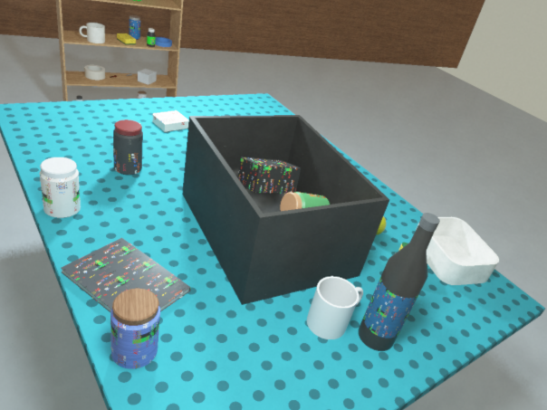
**I need the actual distance from the book at 122,274 to the box at 170,121, not the on-screen one. Say it as you would aloud.**
Six hundred seventy-eight millimetres

**What's the depth to pixel 231,130? Say it as you would aloud.**
One thousand one hundred twenty-eight millimetres

**Tell me the distance from the viewpoint to the jar at 128,147. Say it as you would aloud.**
One thousand one hundred sixty-two millimetres

